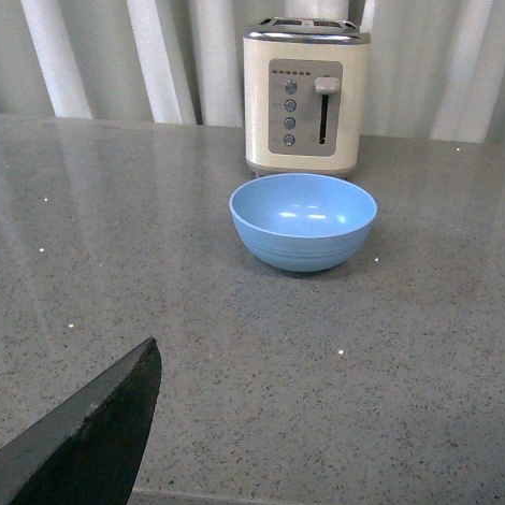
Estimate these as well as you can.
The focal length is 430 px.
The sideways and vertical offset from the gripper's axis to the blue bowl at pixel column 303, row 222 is 0.1 centimetres right and 12.2 centimetres down.
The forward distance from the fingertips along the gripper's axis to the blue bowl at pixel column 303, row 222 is 34.2 centimetres.
